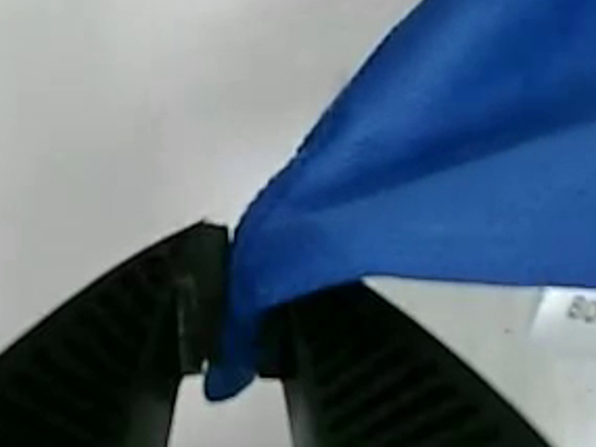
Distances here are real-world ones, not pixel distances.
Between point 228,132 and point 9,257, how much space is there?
0.267ft

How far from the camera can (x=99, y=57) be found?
0.861 feet

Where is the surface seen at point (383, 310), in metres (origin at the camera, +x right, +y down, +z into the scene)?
(0.011, 0.011, 0.120)

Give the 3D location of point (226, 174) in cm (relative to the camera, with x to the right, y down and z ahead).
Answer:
(-1.9, -1.3, 24.6)

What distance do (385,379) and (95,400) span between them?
0.031 m

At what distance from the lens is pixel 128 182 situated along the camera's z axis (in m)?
0.260

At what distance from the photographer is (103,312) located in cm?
11.5

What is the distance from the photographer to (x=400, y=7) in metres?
0.224

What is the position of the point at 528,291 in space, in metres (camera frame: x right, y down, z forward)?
(0.051, 0.015, 0.215)

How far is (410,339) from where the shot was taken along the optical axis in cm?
11.3

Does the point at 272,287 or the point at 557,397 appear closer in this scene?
the point at 272,287

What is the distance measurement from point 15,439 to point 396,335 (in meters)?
0.044

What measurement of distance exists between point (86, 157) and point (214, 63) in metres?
0.048

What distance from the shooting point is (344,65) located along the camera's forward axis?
0.231 meters

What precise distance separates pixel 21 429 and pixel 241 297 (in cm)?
3.9

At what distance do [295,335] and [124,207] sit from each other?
15.3 cm

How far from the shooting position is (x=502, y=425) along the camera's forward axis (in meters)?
0.098

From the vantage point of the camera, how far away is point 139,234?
0.849ft

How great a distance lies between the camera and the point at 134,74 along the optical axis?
25.8 cm
